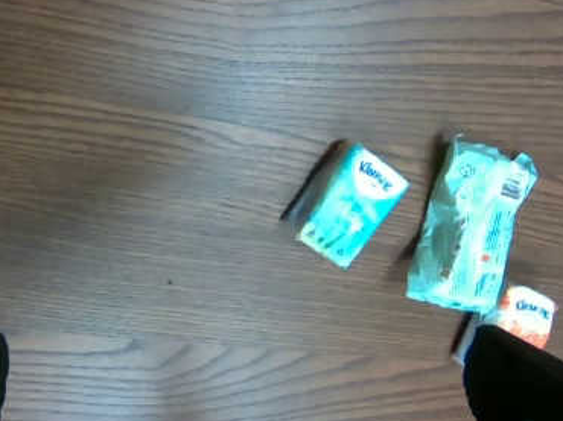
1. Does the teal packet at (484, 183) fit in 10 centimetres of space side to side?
Yep.
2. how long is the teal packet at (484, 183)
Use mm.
The real-world length of the teal packet at (484, 183) comes to approximately 115 millimetres.
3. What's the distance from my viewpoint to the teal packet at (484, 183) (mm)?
The teal packet at (484, 183) has a depth from the camera of 343 millimetres.
